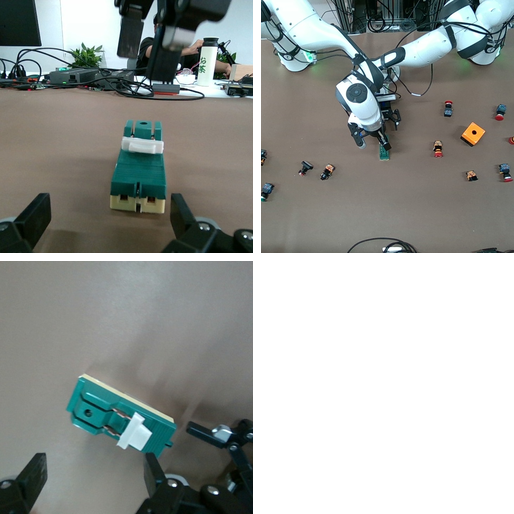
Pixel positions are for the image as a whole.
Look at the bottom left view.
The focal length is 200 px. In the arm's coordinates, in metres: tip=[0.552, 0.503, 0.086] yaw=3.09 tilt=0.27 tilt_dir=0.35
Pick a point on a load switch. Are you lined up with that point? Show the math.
Load switch: pixel (120, 422)
Going straight down, the gripper lands at: (109, 434)
Error right in the image ~ 0.010 m
Error up in the image ~ 0.012 m
Image right, in the arm's axes = (cos(yaw), sin(yaw)) = (cos(3.09), sin(3.09)) = (-0.999, 0.052)
Image up, in the arm's axes = (-sin(yaw), cos(yaw)) = (-0.052, -0.999)
Move = error right * image right + error up * image up = 0.010 * (-0.999, 0.052) + 0.012 * (-0.052, -0.999) = (-0.011, -0.011) m
New position = tip + move = (0.552, 0.503) + (-0.011, -0.011) = (0.541, 0.492) m
Length of the move = sqrt((-0.011)**2 + (-0.011)**2) = 0.016 m
Lined up (within 0.02 m)? 0.016 < 0.02, so yes
